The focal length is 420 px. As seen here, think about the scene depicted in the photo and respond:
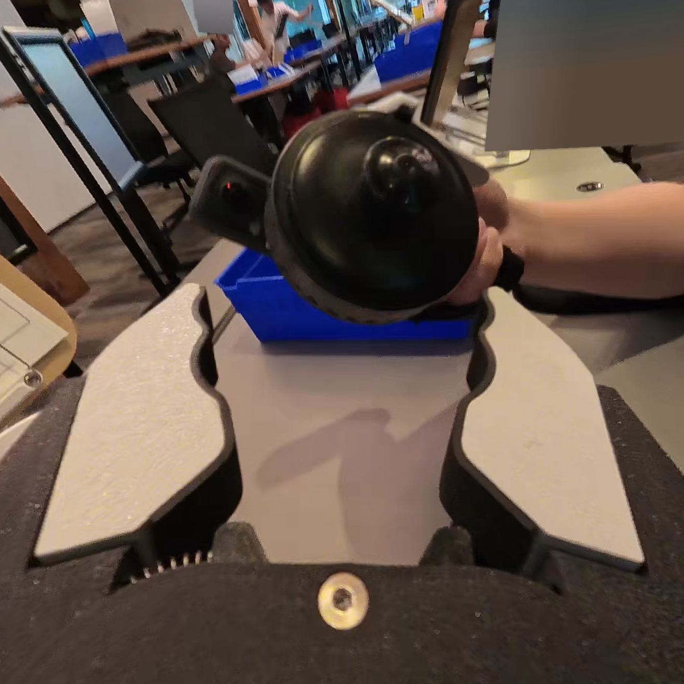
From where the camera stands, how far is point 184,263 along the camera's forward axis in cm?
268.2

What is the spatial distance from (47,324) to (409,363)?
345mm

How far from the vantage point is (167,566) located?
2.71 inches

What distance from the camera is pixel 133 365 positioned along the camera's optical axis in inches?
3.60

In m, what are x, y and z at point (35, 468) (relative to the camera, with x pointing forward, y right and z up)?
(0.071, -0.050, -0.020)

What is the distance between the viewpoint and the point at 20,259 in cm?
87.2

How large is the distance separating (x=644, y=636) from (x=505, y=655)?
0.020 meters

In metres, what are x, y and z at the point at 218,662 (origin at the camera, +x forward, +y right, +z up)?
(0.048, -0.013, -0.034)

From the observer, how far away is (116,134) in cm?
95.4

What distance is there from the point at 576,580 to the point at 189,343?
0.084m

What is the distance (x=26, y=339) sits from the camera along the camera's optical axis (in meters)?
0.366

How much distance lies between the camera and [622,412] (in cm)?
8.2

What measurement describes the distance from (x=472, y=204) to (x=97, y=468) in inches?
4.44

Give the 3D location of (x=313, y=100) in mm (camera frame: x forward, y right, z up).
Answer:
(4733, -332, 2908)

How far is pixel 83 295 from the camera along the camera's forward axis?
2.902m

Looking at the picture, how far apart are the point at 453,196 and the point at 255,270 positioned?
45.5 cm

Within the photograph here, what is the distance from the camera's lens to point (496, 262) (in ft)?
0.727
